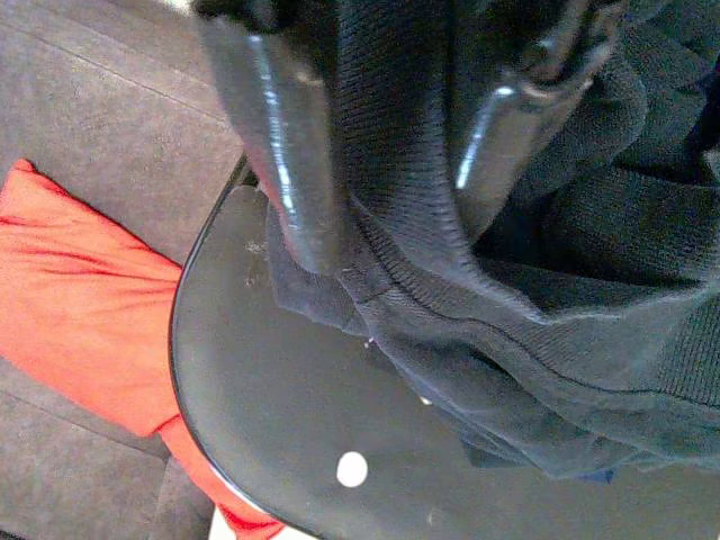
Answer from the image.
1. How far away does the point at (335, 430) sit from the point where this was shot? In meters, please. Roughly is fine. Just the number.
0.26
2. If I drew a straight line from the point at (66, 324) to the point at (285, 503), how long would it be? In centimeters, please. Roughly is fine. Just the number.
46
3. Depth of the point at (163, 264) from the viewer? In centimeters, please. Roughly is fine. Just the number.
55
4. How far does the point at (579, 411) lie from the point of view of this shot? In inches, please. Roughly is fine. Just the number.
6
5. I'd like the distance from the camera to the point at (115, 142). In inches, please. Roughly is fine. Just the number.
21
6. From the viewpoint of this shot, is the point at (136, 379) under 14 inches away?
no
